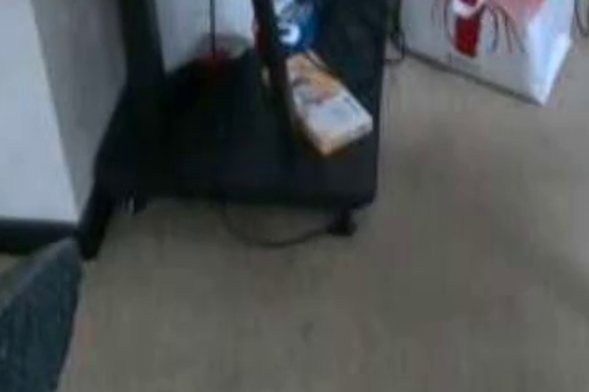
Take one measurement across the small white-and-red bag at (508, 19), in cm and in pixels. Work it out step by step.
Actual size ~ 32.8 cm
Edge pixels: (399, 14), (574, 23)
Size in pixels = sqrt((574 - 399)**2 + (23 - 14)**2) = 175 px
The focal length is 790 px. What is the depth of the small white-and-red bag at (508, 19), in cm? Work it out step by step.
Distance = focal length * actual size / size in pixels = 790 * 32.8 / 175 = 148.1 cm
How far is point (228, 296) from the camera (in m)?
1.121
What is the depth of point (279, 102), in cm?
116.1
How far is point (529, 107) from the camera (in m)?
1.400
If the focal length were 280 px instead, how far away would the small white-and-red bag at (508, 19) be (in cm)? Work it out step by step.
Distance = focal length * actual size / size in pixels = 280 * 32.8 / 175 = 52.5 cm
